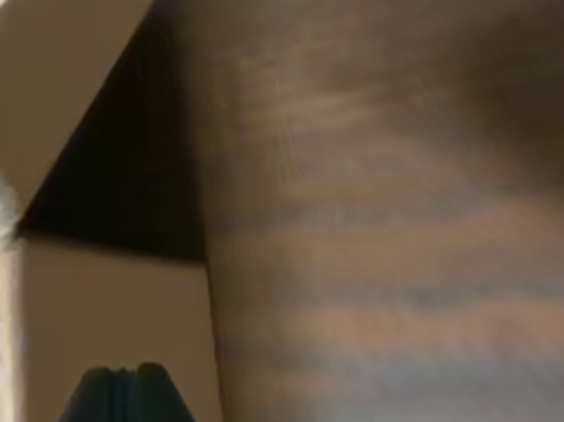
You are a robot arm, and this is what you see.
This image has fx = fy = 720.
- the point at (337, 252) range from camera: 22.1 centimeters
- distance camera to the point at (370, 270): 21.7 centimeters
- viewer distance to the point at (5, 277): 14.4 centimeters
- Euclidean distance the point at (337, 252) to the point at (370, 270): 1.1 centimeters
- the point at (454, 67) camera distance: 21.5 centimeters
- the point at (213, 56) depth estimate: 24.3 centimeters
- the point at (436, 367) distance to camera: 20.8 centimeters
